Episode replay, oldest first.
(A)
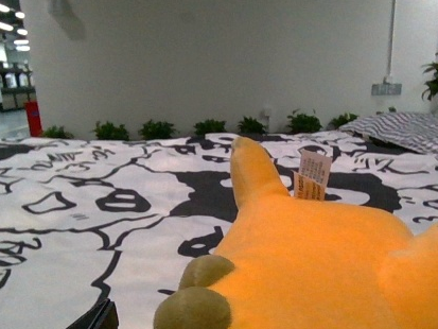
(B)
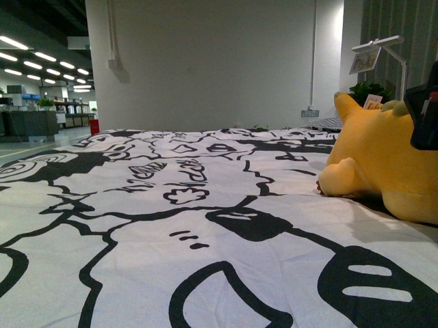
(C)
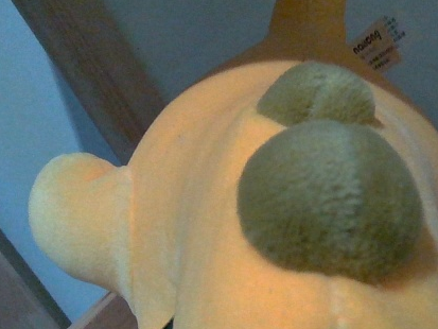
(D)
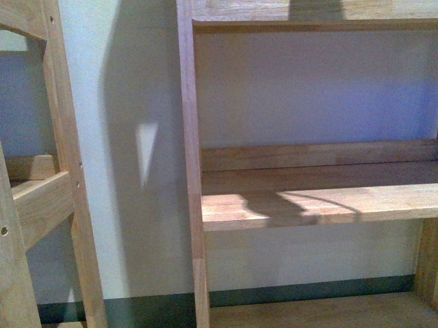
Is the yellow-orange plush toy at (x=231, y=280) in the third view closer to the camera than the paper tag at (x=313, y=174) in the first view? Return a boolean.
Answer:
true
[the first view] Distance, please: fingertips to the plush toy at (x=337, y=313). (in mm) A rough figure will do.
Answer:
50mm
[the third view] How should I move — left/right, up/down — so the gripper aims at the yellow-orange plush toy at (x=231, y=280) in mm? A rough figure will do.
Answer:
left 11mm, up 31mm
